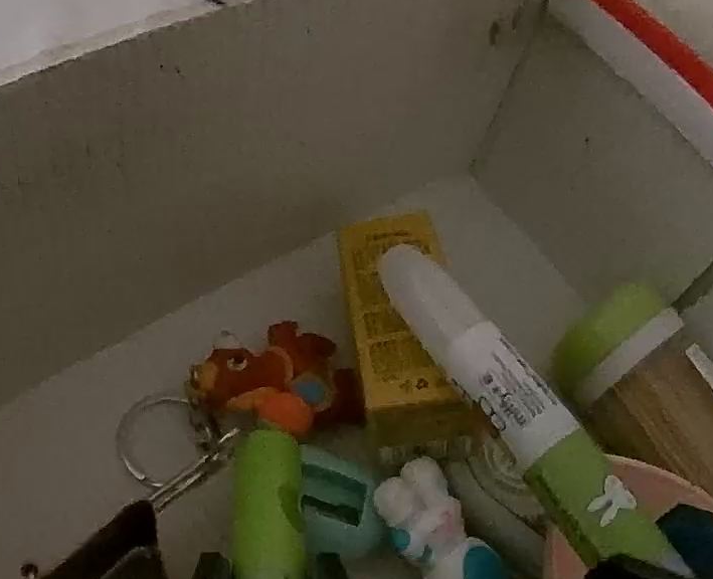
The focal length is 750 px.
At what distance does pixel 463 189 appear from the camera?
28.6cm

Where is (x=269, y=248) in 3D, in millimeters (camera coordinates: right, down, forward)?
(-27, -13, 237)

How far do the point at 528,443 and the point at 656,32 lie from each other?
13.1 cm

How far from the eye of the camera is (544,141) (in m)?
0.26

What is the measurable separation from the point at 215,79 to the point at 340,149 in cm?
6.4

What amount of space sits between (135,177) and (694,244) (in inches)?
6.60

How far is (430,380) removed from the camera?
0.599 feet

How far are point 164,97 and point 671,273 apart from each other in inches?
6.63

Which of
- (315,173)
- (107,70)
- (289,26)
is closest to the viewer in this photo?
(107,70)

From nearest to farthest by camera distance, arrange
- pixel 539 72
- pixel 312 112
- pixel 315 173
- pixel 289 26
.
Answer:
pixel 289 26
pixel 312 112
pixel 315 173
pixel 539 72

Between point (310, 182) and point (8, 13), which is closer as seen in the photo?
point (310, 182)

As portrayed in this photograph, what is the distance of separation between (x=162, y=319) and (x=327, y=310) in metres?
0.05

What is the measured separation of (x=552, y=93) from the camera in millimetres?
244

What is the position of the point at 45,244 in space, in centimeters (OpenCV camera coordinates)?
(-7.1, -1.2, 16.3)

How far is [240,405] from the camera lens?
195 millimetres

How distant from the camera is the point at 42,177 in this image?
14.8 cm

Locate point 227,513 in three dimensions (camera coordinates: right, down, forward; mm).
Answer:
(-34, 59, 192)

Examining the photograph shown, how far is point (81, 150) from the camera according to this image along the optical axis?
0.15 metres

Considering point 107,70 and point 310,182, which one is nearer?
point 107,70

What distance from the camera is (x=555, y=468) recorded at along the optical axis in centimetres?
15.3

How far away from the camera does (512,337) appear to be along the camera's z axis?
252mm

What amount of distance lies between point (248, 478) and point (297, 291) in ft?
0.31

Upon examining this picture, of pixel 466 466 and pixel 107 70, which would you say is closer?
pixel 107 70
